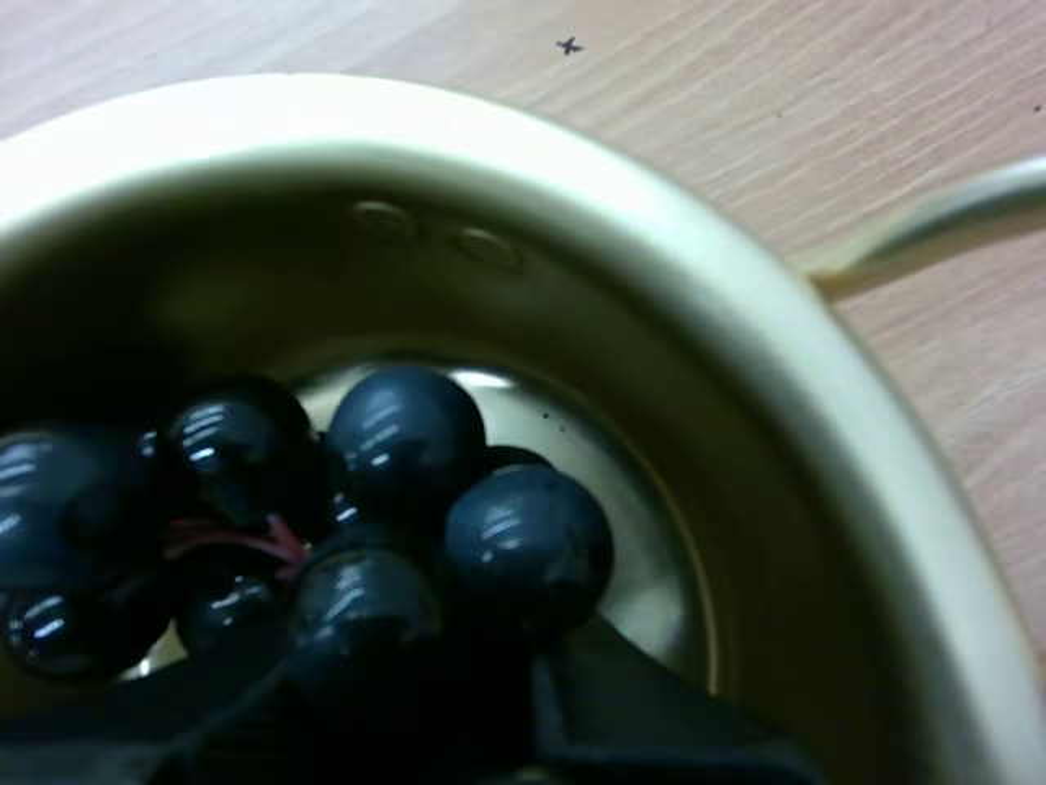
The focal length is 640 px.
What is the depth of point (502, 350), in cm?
12.8
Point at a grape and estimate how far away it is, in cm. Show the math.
Position in the image: (394, 444)
Opposite edges: (356, 507), (448, 378)
Span in pixels = √((448 − 356)² + (507 − 378)²) = 158 px
Actual span ≈ 2.2 cm
Distance from the camera = focal length × actual span ÷ span in pixels = 640 × 2.2 ÷ 158 = 8.9 cm
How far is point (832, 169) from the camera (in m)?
0.138
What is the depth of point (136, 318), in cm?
9.7
